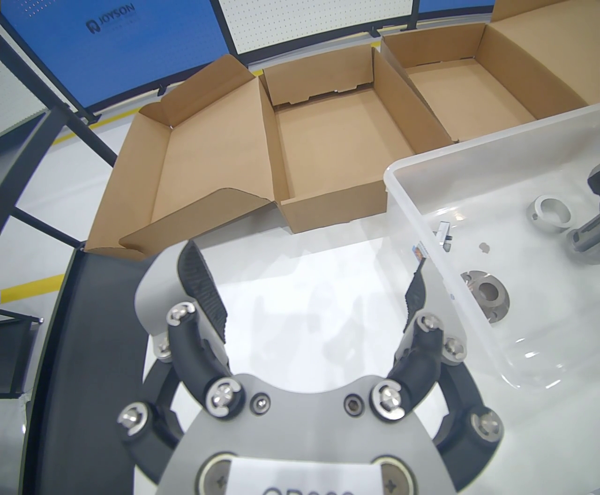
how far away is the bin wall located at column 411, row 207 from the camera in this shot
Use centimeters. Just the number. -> 19.1
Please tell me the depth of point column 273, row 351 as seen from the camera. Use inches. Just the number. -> 9.4
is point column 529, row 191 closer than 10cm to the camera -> No
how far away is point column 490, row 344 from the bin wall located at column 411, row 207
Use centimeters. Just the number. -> 11.4
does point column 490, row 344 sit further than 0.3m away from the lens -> No
